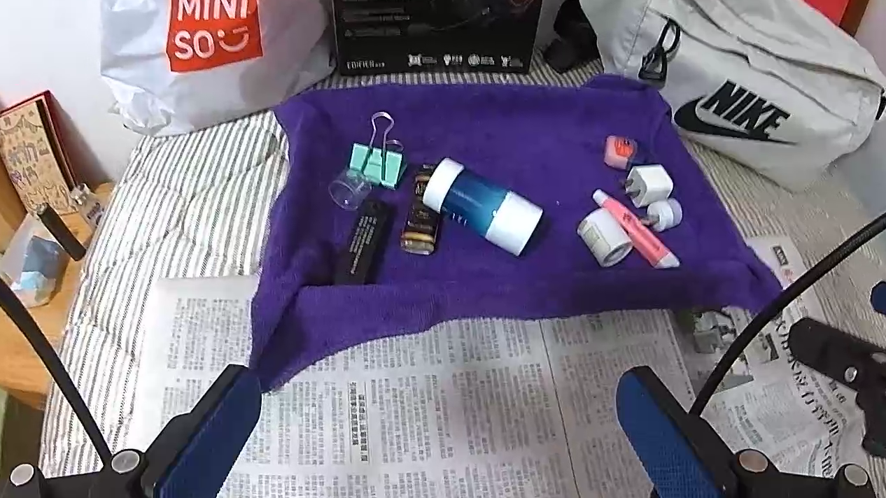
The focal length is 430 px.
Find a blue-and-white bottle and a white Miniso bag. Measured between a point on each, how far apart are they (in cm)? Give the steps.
Blue-and-white bottle: pixel (485, 205), depth ≈ 27.3 cm
White Miniso bag: pixel (193, 5), depth ≈ 26.5 cm
Offset across the image ≈ 28.3 cm
Depth offset = 27.3 - 26.5 = 0.8 cm
Total distance = sqrt(offset across the image^2 + depth offset^2) = sqrt(28.3^2 + 0.8^2) = 28.3 cm
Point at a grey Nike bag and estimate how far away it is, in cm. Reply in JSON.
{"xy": [739, 61], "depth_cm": 31.1}
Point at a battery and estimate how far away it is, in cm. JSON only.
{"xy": [420, 219], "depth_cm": 29.8}
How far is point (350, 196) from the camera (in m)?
0.303
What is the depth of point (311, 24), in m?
0.359
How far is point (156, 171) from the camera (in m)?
0.342
